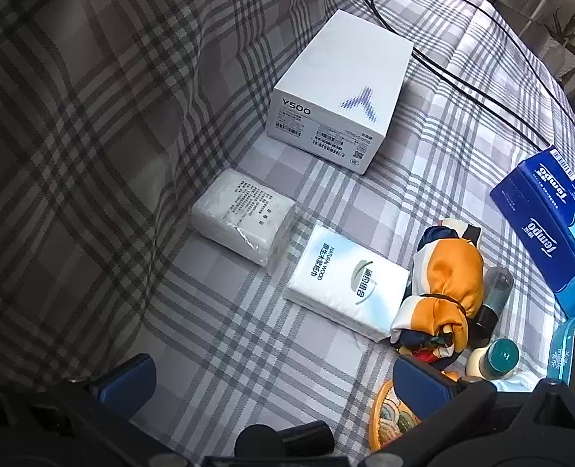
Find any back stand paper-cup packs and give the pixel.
I can't spot any back stand paper-cup packs.
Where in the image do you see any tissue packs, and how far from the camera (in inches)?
(347, 283), 9.1 in
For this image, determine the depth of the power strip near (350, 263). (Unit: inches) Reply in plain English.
I don't see any power strip in this image.
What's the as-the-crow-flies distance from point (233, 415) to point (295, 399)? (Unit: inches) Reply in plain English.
Approximately 1.6 in.
